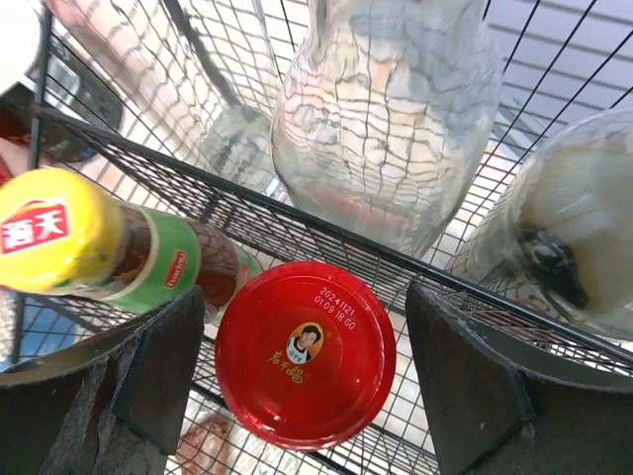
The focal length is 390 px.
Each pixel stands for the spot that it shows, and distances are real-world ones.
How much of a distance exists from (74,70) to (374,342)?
0.331 meters

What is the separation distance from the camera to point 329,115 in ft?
0.279

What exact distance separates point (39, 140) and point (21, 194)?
72 millimetres

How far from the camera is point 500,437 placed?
7.5 cm

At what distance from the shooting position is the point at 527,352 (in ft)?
0.281

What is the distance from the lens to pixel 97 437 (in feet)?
0.239

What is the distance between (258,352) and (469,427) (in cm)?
7.4

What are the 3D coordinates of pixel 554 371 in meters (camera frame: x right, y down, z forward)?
(0.045, 0.025, 0.073)

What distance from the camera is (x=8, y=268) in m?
0.096

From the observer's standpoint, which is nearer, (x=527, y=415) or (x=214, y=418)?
(x=527, y=415)

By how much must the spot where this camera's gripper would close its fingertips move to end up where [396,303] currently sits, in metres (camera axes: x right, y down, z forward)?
(0.063, 0.026, 0.138)

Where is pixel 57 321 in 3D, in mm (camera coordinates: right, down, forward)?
(-184, 57, 273)

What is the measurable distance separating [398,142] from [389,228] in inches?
1.29

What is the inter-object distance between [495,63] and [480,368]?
0.066 meters

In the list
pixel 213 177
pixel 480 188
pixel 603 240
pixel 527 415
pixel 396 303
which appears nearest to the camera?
pixel 527 415

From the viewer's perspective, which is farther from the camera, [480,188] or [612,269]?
[480,188]

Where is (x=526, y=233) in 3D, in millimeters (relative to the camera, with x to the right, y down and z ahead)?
(59, -2, 107)

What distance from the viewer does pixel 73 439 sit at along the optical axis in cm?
6.6

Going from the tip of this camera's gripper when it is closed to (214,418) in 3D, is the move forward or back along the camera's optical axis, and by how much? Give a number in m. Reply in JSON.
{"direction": "forward", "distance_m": 0.140}

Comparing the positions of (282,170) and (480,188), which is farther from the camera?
(480,188)

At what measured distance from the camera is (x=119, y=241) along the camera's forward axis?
11.0 centimetres

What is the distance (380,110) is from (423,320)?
0.073m

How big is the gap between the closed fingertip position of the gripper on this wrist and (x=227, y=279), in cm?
5.3

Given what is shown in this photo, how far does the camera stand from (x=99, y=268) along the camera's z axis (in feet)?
0.344

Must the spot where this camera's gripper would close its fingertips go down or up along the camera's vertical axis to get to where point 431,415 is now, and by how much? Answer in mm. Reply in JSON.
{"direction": "down", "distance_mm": 33}

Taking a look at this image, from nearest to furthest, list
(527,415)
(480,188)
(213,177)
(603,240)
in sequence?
(527,415) < (603,240) < (213,177) < (480,188)

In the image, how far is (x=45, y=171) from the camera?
0.100 m
